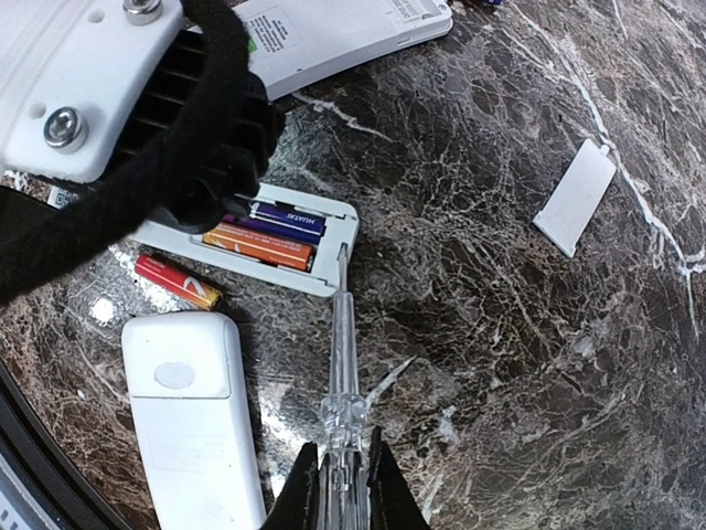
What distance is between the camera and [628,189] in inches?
6.34

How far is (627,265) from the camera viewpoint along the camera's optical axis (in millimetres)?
159

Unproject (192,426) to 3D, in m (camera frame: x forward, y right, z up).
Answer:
(0.140, -0.063, -0.067)

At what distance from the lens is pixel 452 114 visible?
6.43 inches

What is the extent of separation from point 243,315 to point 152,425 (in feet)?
0.212

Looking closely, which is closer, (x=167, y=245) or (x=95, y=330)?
(x=167, y=245)

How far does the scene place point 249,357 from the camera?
15.9 cm

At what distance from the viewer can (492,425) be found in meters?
0.156

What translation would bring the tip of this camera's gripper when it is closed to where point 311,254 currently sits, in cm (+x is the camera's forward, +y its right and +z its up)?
(4.3, -1.2, 5.6)

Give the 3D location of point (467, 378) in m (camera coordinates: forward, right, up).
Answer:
(0.158, 0.055, -0.050)

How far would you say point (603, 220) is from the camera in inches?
6.31

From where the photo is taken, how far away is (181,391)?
0.141 m

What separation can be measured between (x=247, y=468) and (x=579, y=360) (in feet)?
0.533

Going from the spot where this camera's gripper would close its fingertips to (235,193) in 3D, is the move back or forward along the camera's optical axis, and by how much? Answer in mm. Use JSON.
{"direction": "back", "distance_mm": 29}

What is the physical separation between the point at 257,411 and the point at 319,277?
0.233ft

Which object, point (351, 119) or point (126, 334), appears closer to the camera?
point (126, 334)

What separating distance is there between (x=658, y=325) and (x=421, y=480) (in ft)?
0.504

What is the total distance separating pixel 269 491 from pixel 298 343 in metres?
0.075

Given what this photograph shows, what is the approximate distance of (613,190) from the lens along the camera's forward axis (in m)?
0.161

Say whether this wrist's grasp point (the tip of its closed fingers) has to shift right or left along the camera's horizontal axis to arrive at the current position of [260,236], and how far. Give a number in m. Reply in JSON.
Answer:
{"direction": "left", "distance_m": 0.031}

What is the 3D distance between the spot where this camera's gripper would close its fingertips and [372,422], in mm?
67

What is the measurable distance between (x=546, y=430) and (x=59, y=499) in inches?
11.03

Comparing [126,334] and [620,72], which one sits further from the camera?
[620,72]

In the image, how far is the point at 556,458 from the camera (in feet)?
0.508

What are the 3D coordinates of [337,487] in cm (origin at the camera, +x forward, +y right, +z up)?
(7.1, -0.1, -4.7)
